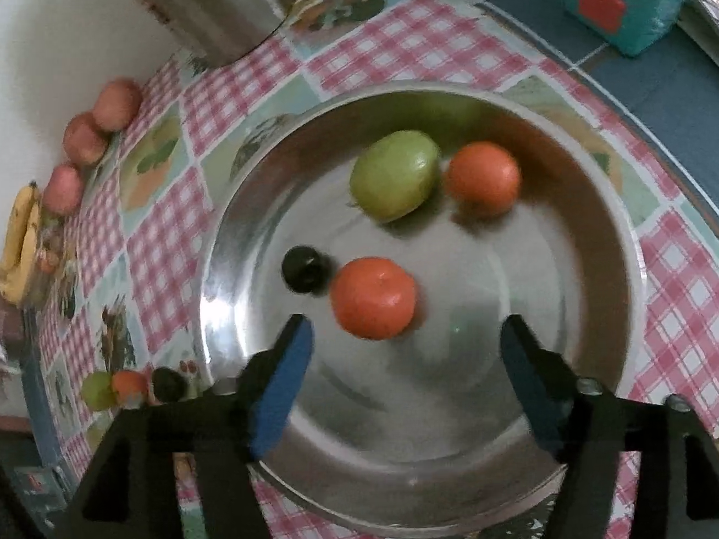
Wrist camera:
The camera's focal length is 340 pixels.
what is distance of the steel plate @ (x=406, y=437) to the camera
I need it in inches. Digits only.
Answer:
6.2
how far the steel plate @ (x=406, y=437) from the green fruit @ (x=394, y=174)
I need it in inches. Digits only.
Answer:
5.4
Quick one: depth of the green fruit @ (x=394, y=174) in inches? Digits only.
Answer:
6.3
